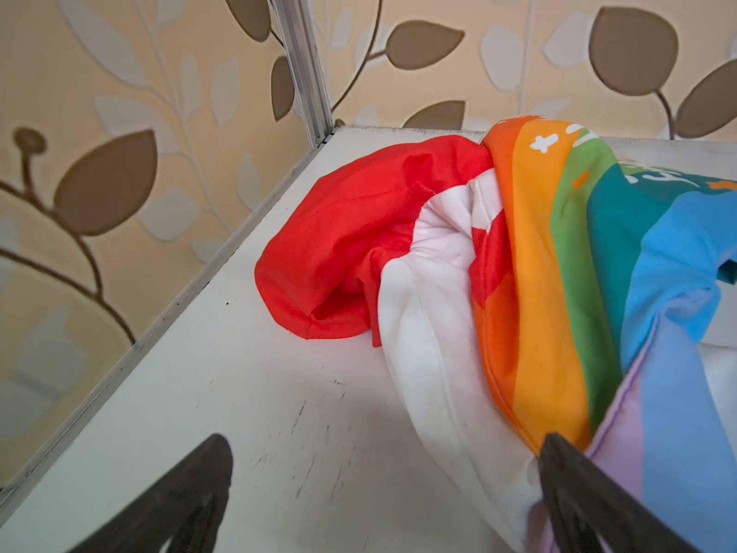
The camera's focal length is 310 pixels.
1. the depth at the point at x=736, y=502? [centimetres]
approx. 10.4 cm
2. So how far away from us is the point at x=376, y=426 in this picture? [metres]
approx. 0.197 m
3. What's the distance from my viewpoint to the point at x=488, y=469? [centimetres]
approx. 14.7 cm
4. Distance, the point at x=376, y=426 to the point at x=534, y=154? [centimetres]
approx. 19.9 cm
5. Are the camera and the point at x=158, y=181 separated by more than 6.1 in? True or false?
true
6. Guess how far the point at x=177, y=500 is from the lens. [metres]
approx. 0.075 m
